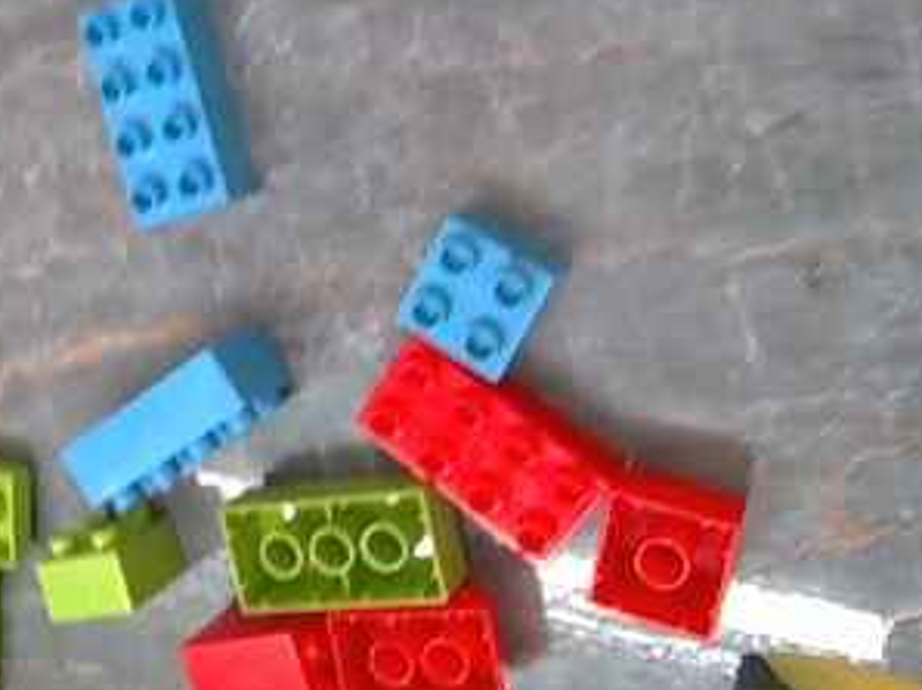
Reading the photo as a north-up map, which of the red block seen at column 406, row 663 or the green brick seen at column 338, row 543 would you reach first when walking in from its southern edge? Format: JSON
Answer: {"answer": "the red block"}
Suppose this picture is shown in a mirrored, selfie-style preview. Does the red block seen at column 406, row 663 appear on the left or right side of the blue brick seen at column 153, row 38? Format: JSON
Answer: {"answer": "left"}
From the camera's view, can you rule out the blue brick seen at column 153, row 38 being to the right of the green brick seen at column 338, row 543? Format: JSON
Answer: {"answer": "yes"}
Which of the green brick seen at column 338, row 543 or the red block seen at column 406, row 663 leaves more empty space between itself and the top of the image? Format: JSON
Answer: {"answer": "the red block"}
